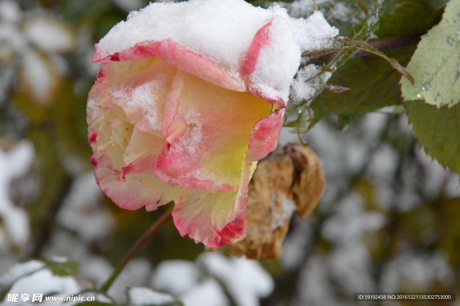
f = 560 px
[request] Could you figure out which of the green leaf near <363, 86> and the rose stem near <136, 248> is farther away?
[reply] rose stem
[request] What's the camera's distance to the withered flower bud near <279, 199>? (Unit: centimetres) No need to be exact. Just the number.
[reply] 23
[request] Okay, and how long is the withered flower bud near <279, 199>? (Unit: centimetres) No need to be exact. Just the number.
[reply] 5
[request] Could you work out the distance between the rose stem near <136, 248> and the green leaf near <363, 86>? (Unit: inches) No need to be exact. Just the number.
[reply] 5
